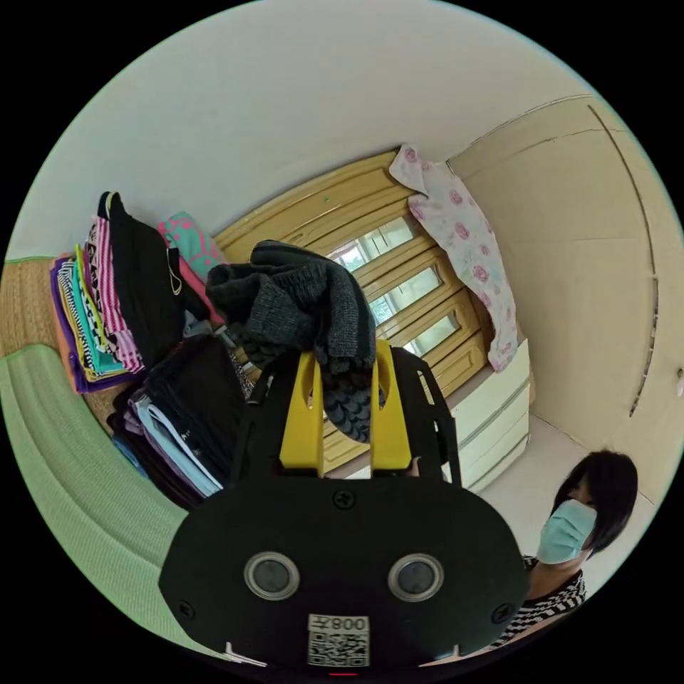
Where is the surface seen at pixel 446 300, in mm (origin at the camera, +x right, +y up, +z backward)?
(661, 322, -1208)

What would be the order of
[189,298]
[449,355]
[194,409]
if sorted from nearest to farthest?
[194,409] < [189,298] < [449,355]

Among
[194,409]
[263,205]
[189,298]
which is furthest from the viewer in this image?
[263,205]

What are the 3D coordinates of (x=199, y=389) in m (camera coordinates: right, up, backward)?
(-0.290, -0.080, -0.328)

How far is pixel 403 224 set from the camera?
3.365ft

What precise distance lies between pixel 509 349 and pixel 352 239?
58.12 inches

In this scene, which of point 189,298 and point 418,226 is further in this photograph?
point 418,226

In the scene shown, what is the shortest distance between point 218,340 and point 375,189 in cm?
113.2

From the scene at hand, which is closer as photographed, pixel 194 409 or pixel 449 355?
pixel 194 409

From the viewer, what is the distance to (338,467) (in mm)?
1702

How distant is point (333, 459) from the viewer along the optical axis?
1.597m

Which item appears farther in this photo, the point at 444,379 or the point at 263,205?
the point at 444,379

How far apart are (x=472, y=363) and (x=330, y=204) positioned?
4.856 ft

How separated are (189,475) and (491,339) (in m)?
1.803

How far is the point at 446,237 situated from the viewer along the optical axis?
0.999 metres

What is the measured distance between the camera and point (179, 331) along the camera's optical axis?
47.4 centimetres

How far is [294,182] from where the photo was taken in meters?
0.828

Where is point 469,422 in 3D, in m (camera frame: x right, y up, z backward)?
(1.108, -0.656, -1.528)

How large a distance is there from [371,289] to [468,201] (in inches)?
35.53

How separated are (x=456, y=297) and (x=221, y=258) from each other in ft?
4.463

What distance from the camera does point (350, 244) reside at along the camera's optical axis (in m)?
1.020

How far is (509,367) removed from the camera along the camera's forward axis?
142.9cm

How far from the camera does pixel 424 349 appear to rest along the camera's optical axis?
4.300 feet
